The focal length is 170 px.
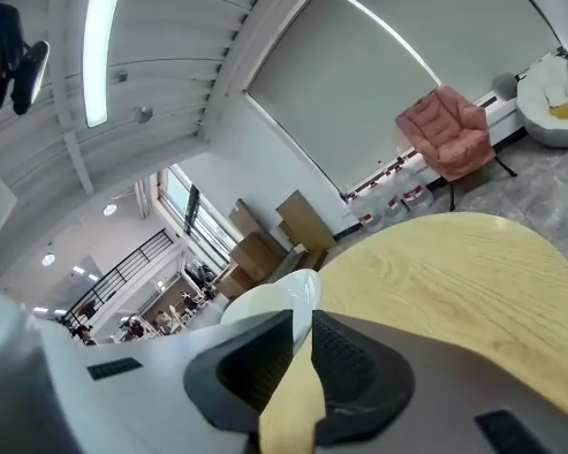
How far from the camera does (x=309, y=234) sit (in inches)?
104.34

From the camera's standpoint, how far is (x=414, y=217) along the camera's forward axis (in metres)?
1.463

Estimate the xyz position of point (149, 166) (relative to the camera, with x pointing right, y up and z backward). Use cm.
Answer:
(-197.2, 87.0, -217.0)

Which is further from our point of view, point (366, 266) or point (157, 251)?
point (157, 251)

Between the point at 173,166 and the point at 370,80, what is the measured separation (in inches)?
200.01

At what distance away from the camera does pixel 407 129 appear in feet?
4.124

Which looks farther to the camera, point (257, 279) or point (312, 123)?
point (257, 279)

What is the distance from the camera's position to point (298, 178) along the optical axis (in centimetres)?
231.6

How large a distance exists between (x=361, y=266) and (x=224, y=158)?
301.7cm

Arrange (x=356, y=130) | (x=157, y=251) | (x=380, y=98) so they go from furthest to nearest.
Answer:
(x=157, y=251)
(x=356, y=130)
(x=380, y=98)

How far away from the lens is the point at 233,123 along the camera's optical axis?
2.362 m

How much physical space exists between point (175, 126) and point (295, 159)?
1.886m

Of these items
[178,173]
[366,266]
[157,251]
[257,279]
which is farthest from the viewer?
[157,251]

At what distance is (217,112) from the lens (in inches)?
90.78

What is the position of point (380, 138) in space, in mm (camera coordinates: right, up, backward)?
(1032, 969, -1606)

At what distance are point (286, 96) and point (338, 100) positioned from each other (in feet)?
2.244

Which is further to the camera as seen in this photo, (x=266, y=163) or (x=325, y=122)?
(x=266, y=163)

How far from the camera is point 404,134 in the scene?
1.288 m

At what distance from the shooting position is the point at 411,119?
1224mm

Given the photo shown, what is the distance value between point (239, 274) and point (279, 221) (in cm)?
115.7

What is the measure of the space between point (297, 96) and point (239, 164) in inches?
54.12

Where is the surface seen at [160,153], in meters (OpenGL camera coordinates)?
(-1.912, 1.114, -2.320)

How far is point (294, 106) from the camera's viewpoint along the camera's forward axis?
1.947 meters
